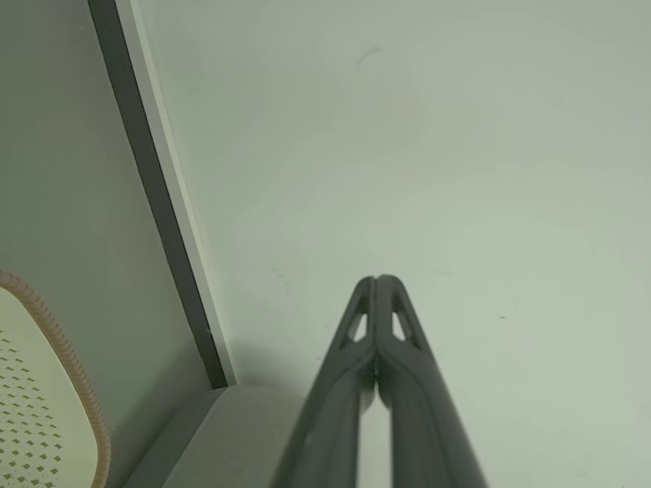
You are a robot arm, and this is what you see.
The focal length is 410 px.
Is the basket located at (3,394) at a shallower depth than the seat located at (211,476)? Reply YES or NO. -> YES
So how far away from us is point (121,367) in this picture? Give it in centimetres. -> 66.8 centimetres
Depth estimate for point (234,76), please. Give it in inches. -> 22.3 inches
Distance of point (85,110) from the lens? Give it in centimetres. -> 59.2 centimetres
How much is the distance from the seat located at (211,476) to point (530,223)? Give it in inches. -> 22.8 inches
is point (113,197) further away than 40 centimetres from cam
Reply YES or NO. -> YES
